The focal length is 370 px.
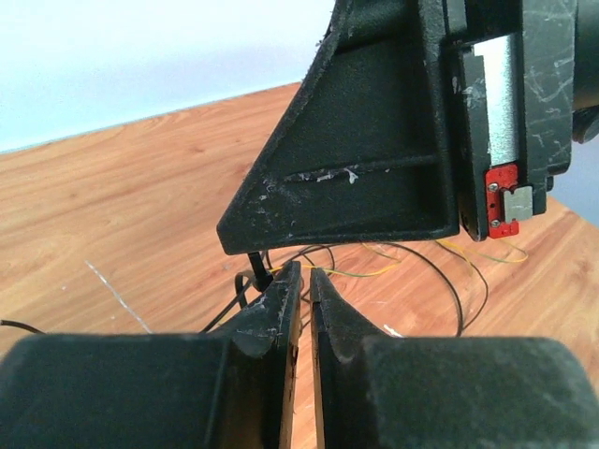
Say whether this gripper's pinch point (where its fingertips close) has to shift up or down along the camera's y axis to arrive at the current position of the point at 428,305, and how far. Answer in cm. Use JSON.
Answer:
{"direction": "down", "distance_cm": 6.0}

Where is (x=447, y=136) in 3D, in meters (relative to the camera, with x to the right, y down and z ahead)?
(0.037, -0.024, 0.093)

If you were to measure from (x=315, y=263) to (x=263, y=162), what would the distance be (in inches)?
10.62

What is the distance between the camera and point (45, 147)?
416 millimetres

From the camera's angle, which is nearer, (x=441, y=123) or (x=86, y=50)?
(x=441, y=123)

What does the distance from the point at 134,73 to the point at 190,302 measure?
1.026ft

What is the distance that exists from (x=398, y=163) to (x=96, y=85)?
0.458m

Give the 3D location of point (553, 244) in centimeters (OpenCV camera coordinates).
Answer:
(32.3, 2.2, 47.0)

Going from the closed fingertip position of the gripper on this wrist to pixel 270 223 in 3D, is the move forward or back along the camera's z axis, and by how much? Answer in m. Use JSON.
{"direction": "back", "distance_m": 0.023}

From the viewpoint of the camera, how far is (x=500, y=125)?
0.275 ft

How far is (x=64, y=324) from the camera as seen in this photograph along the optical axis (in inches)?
11.44

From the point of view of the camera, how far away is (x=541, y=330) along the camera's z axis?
0.374m

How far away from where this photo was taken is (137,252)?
0.348 metres

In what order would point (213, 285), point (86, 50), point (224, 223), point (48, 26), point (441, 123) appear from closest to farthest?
point (441, 123)
point (224, 223)
point (213, 285)
point (48, 26)
point (86, 50)

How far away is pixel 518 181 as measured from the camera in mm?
89

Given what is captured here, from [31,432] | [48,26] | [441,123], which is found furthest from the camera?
[48,26]

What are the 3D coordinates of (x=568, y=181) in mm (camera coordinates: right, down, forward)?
(421, -73, 577)

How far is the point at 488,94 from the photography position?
0.081m

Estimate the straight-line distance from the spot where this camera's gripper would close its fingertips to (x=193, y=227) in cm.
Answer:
25.9

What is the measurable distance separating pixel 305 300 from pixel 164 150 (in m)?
0.263

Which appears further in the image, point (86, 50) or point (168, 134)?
point (168, 134)

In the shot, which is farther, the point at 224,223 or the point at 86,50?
the point at 86,50

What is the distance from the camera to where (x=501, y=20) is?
82mm

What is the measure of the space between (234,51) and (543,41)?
527mm

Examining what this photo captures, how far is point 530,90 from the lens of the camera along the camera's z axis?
7.8 cm

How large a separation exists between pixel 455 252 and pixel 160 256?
12.75 inches

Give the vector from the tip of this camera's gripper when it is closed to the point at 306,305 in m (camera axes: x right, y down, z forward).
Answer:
(0.002, 0.055, 0.196)
